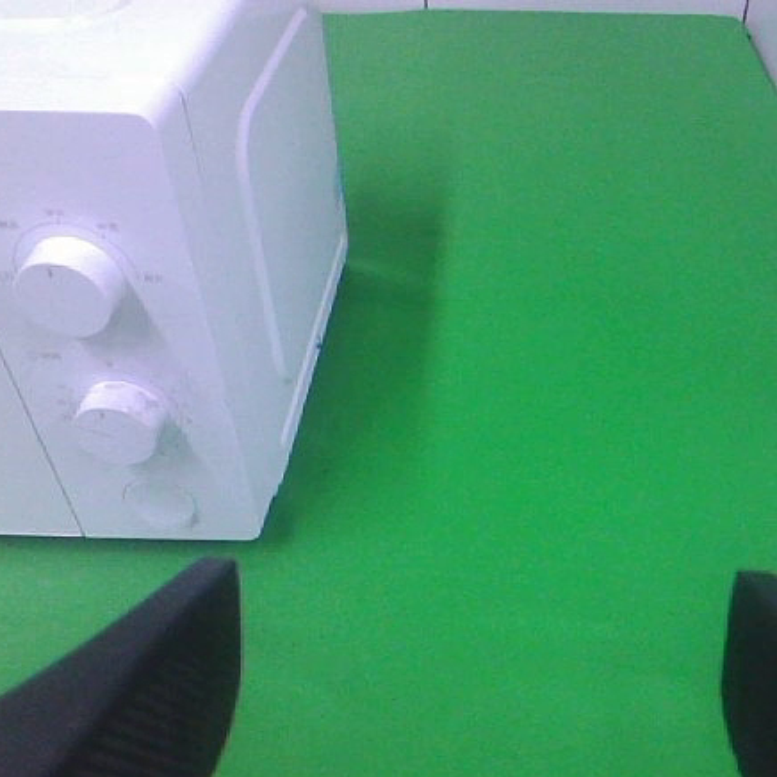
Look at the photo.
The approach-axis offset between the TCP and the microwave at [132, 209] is 24 cm.
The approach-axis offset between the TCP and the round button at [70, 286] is 23 cm.
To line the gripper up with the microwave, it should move 13 cm left and 2 cm up.
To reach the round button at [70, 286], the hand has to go left.
